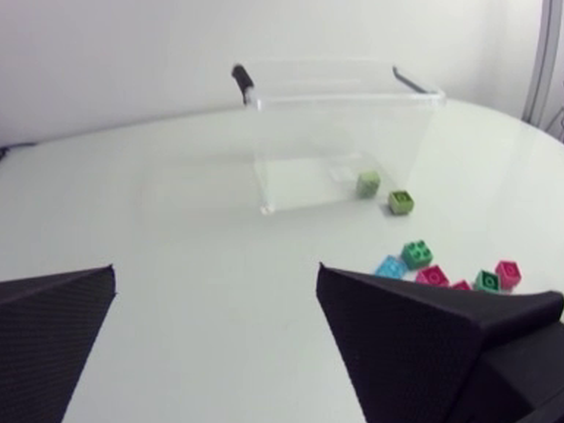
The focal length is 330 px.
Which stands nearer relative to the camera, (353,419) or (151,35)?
(353,419)

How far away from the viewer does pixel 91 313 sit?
0.258 feet

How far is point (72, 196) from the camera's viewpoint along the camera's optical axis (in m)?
0.488

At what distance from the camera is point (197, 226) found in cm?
45.3

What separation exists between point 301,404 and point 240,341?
92 millimetres

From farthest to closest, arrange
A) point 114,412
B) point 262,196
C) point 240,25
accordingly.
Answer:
1. point 240,25
2. point 262,196
3. point 114,412

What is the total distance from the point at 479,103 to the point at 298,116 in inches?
40.91

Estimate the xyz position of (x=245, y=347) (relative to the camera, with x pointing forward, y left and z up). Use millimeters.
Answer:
(319, 33, -140)

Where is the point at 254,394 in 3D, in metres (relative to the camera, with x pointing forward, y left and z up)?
(0.280, 0.019, -0.173)

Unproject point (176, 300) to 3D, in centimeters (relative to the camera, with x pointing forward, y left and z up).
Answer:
(35.7, 11.7, -10.4)

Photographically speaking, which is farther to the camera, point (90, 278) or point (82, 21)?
point (82, 21)

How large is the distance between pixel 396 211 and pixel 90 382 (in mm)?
455

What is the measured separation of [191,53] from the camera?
653 mm

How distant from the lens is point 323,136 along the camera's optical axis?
0.411 meters

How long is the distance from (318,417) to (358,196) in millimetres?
333

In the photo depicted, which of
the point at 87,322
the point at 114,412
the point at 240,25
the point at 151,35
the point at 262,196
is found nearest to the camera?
the point at 87,322

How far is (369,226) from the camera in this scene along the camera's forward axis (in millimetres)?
469

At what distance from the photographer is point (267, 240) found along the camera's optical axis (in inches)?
17.28

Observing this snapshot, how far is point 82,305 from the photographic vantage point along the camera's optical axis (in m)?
0.074

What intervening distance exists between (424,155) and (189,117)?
528mm

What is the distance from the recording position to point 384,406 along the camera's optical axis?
0.070m

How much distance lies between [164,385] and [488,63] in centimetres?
129.8
